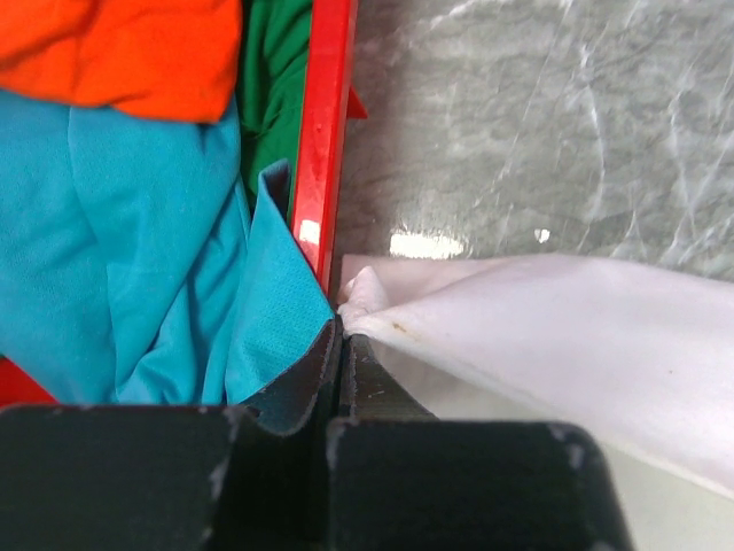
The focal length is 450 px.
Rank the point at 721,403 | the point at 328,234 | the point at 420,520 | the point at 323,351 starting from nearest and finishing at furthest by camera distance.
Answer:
1. the point at 420,520
2. the point at 323,351
3. the point at 328,234
4. the point at 721,403

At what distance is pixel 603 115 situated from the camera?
0.699 feet

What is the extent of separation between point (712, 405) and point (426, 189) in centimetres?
15.9

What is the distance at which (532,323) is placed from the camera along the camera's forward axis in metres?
0.200

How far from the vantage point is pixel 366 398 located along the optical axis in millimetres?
84

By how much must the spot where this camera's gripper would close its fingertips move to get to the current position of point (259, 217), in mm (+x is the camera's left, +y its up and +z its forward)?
(37, 42, 31)

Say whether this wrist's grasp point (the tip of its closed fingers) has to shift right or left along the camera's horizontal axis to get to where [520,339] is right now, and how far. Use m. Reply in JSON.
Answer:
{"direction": "right", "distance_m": 0.075}

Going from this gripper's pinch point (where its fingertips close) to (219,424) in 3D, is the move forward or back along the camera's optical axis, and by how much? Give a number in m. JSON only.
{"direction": "back", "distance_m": 0.115}

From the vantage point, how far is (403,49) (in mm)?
232

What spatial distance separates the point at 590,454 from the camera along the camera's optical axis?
0.032 meters

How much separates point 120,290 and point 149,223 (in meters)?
0.040

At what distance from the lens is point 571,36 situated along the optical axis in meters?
0.216

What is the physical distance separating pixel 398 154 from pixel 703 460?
0.196m

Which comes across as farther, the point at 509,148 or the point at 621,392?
the point at 509,148

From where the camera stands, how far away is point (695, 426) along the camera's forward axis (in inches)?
7.46

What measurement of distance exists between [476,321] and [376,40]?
155 mm

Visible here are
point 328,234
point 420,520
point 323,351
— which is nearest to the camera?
point 420,520

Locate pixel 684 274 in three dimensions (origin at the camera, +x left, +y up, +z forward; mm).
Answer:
(-146, 2, 203)

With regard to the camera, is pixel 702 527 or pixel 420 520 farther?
pixel 702 527

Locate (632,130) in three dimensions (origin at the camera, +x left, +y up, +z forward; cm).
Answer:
(-12.7, 7.0, 21.1)

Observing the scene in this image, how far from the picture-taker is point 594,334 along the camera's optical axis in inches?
7.78

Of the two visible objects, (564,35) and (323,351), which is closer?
(323,351)

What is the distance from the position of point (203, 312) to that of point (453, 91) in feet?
0.558

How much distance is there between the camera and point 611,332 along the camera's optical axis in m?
0.197

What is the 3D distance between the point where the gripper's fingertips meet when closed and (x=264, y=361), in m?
0.038

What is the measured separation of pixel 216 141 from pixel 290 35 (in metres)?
0.063

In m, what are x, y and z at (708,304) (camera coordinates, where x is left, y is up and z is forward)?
(-0.150, -0.012, 0.194)
